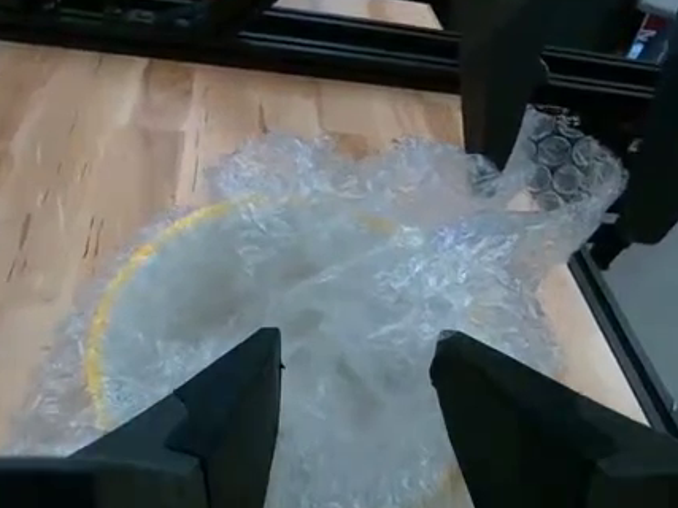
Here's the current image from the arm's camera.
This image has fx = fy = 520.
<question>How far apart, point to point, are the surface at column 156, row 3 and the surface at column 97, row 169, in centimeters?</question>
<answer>about 17.4cm</answer>
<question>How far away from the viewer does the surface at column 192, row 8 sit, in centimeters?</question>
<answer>about 38.3cm</answer>
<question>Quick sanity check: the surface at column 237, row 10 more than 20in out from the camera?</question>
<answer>no</answer>
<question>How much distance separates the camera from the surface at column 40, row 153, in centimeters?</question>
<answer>about 28.3cm</answer>
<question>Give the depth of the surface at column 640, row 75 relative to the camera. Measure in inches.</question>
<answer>about 18.0in</answer>
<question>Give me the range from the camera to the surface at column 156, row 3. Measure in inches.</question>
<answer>about 15.2in</answer>
